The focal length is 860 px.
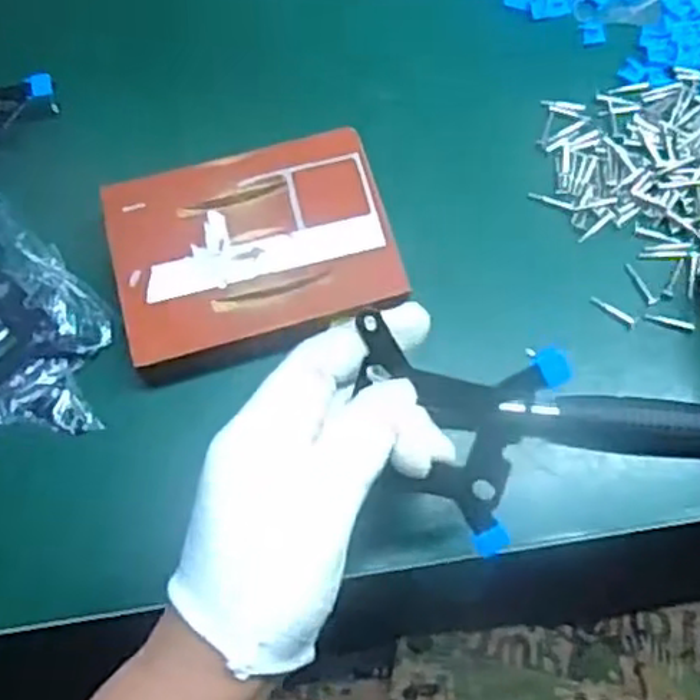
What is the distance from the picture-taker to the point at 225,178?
0.441m

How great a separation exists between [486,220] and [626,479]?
150mm

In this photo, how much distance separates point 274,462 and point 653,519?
0.672 feet

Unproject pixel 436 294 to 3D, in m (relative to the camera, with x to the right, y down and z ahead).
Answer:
(0.045, -0.029, 0.439)

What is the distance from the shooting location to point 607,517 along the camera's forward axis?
0.424 meters

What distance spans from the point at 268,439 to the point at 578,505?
0.574 ft

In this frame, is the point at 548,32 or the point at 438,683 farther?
the point at 548,32

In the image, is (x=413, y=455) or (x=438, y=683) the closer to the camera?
(x=413, y=455)

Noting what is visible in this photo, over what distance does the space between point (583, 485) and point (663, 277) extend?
0.118 meters

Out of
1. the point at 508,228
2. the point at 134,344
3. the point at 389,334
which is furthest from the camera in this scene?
the point at 508,228

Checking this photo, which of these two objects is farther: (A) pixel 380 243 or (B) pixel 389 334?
(A) pixel 380 243

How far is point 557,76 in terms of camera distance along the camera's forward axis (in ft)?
1.597

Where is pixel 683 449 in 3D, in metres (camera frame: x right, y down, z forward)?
(0.164, 0.048, 0.428)

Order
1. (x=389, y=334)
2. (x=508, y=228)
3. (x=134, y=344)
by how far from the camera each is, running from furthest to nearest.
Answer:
1. (x=508, y=228)
2. (x=134, y=344)
3. (x=389, y=334)

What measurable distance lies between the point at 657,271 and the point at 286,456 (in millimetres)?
238

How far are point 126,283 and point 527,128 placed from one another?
23.6cm

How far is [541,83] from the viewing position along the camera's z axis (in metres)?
0.485

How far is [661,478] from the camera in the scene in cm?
42.6

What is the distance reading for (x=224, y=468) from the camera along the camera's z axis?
324 mm

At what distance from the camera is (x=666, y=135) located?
0.471 m

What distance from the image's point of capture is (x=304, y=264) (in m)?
0.426

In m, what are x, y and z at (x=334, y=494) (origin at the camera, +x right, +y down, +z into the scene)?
(-0.005, 0.052, 0.321)

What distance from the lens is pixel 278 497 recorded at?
1.052 feet
